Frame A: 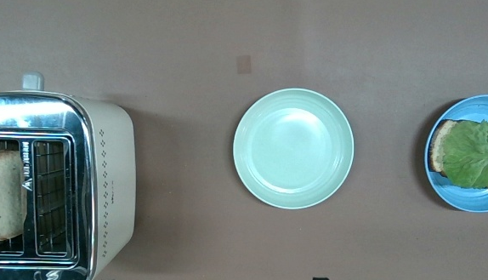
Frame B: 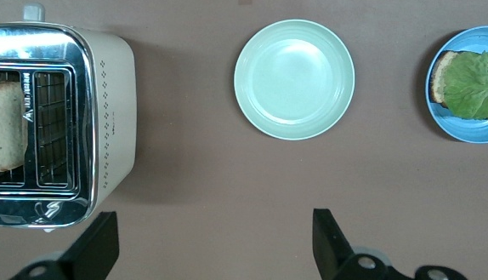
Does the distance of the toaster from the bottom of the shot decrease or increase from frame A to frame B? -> Increase.
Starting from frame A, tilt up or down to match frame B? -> Down.
